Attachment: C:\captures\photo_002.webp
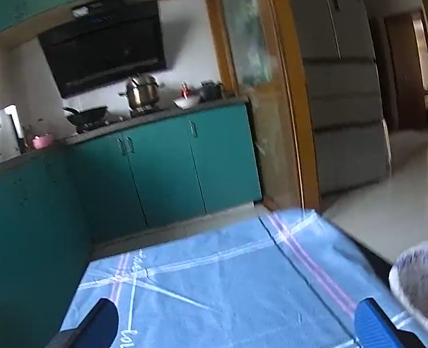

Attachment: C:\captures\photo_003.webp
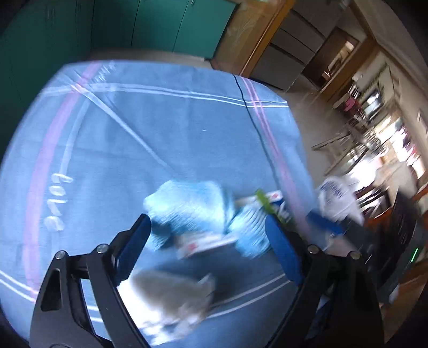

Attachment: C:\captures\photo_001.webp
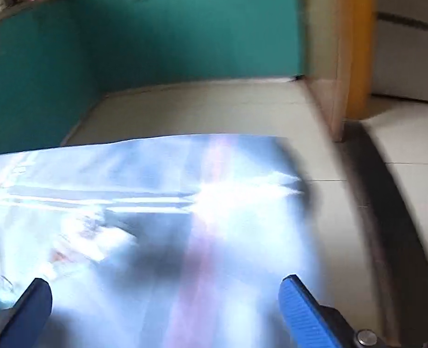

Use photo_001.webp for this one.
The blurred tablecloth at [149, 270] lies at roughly twenty-three centimetres from the camera.
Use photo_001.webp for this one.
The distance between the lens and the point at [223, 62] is one hundred fifty-nine centimetres.
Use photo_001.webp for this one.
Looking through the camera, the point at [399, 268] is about sixty-nine centimetres away.
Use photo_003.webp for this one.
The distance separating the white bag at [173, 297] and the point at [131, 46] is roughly one hundred seventy-seven centimetres.
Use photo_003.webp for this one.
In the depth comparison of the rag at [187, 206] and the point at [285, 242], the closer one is the point at [285, 242].
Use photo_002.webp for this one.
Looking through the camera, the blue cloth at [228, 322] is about thirty-seven centimetres away.
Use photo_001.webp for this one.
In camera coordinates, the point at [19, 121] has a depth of ninety-nine centimetres.
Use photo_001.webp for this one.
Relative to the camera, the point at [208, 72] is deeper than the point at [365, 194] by seventy-one centimetres.
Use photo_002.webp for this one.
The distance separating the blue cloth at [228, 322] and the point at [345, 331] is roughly sixteen centimetres.
